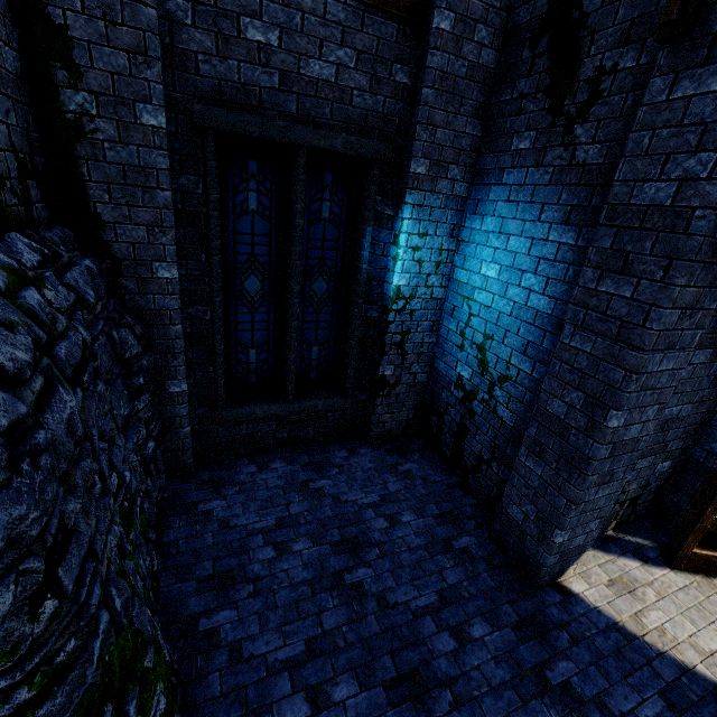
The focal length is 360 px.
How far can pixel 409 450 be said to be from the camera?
6.33 meters

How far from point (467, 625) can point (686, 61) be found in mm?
5269

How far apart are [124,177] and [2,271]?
1806mm

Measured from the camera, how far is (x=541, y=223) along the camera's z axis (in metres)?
4.18

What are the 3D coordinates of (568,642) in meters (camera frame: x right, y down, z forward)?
(2.17, 2.93, 3.70)

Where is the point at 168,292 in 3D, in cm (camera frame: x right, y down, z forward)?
(-221, -76, 417)

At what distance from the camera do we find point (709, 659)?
12.2 ft

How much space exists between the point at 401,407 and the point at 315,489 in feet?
6.72

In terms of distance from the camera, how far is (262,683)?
3094mm

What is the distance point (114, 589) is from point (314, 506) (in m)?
2.86

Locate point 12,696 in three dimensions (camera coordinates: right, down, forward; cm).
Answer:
(-158, 155, 164)

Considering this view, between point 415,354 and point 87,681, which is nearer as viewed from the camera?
point 87,681

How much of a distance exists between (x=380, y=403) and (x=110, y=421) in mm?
3905

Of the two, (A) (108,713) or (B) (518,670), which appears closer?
(A) (108,713)

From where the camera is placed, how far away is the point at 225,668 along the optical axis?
3.16 metres

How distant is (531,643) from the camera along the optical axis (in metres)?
3.65

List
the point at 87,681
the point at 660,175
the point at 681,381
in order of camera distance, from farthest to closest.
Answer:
the point at 681,381 → the point at 660,175 → the point at 87,681

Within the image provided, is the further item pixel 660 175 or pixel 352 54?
pixel 352 54

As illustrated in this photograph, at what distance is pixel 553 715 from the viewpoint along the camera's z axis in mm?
3131

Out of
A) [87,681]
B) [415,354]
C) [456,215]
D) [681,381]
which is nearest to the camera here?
[87,681]

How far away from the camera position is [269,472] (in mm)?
5445

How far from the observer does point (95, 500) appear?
2.39 metres

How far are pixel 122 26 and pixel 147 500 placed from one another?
4.59 meters
